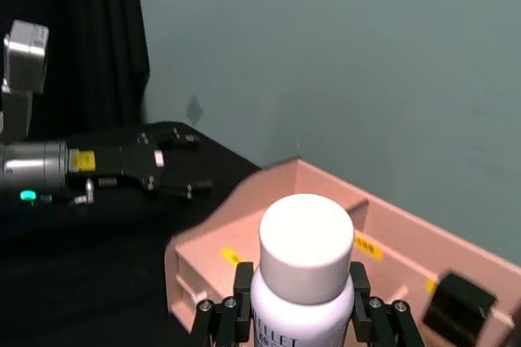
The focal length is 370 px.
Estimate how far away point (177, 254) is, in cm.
36.6
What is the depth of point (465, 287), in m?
0.26
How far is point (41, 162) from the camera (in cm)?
35.9
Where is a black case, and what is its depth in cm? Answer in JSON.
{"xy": [456, 308], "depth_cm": 25.2}
